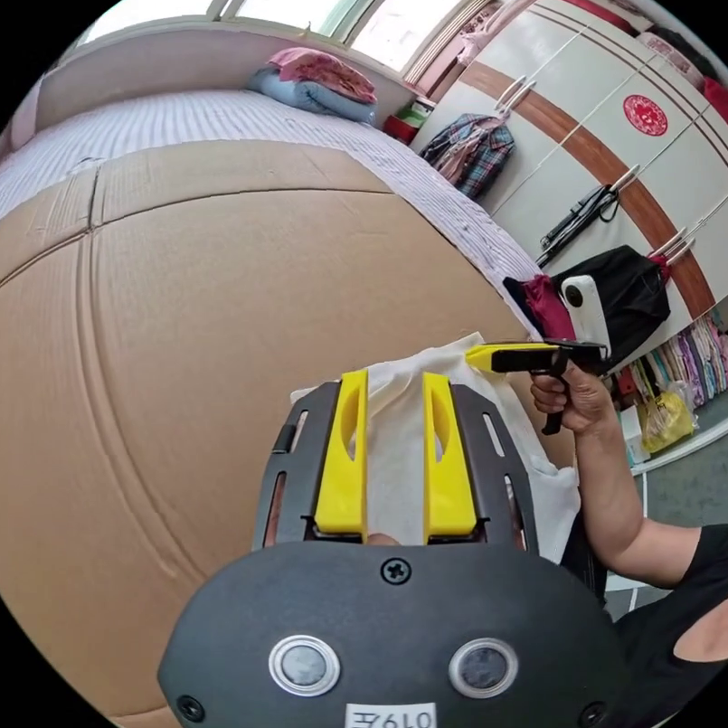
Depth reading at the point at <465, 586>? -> 4.0 cm.
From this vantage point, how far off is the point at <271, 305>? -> Approximately 34.2 cm.
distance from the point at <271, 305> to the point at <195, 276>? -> Somewhere around 12.4 cm.
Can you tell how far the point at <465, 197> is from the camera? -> That's 130.0 cm.
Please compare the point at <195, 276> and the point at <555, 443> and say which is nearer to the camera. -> It looks like the point at <195, 276> is nearer.
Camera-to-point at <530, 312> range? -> Looks like 79.4 cm.
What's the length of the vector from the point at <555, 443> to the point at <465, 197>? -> Estimated: 147.9 cm.
